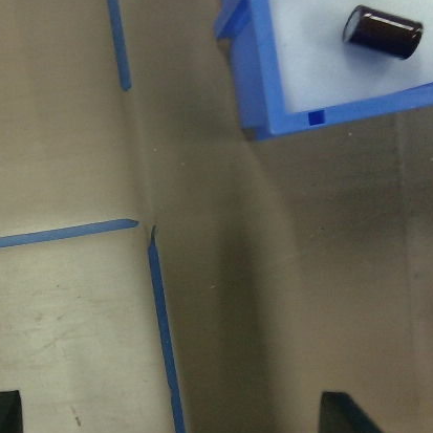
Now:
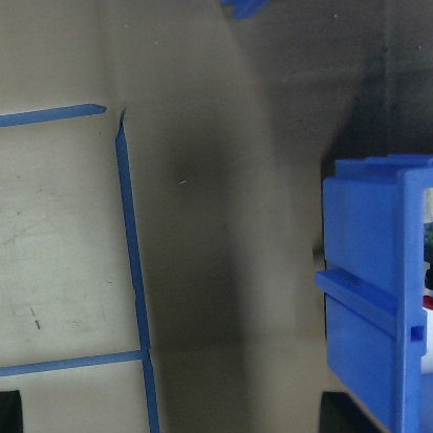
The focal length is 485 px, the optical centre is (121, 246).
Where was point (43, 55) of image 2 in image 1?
[80, 177]
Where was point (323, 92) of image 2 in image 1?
[342, 202]
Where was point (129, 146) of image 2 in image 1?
[161, 255]
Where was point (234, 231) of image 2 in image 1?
[263, 331]
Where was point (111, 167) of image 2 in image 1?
[144, 275]
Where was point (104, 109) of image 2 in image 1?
[136, 223]
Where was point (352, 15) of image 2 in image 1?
[367, 132]
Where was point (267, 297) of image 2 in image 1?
[298, 392]
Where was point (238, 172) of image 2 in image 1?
[264, 277]
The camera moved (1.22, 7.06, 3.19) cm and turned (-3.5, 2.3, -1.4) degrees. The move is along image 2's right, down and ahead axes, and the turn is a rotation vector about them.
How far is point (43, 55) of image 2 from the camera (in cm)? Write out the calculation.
In image 1: (80, 177)
Lens distortion: small
Corrected for the turn = (80, 177) rotated by (3.5, -2.3, 1.4) degrees = (62, 145)
Shift in y = 145 − 55 = 90 px
Pixels from centre = 145 − 246 = -101 px
Depth = (focal length × move down − pixels from centre × move ahead) / shift = (485 × 7.06 − (-101) × 3.19) / 90 = (3424.1 − (-322.19)) / 90 = 3746.29 / 90 = 41.6 cm
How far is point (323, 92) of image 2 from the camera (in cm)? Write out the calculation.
In image 1: (342, 202)
Lens distortion: small
Corrected for the turn = (342, 202) rotated by (3.5, -2.3, 1.4) degrees = (322, 178)
Shift in y = 178 − 92 = 86 px
Pixels from centre = 178 − 246 = -68 px
Depth = (focal length × move down − pixels from centre × move ahead) / shift = (485 × 7.06 − (-68) × 3.19) / 86 = (3424.1 − (-216.92)) / 86 = 3641.02 / 86 = 42.3 cm
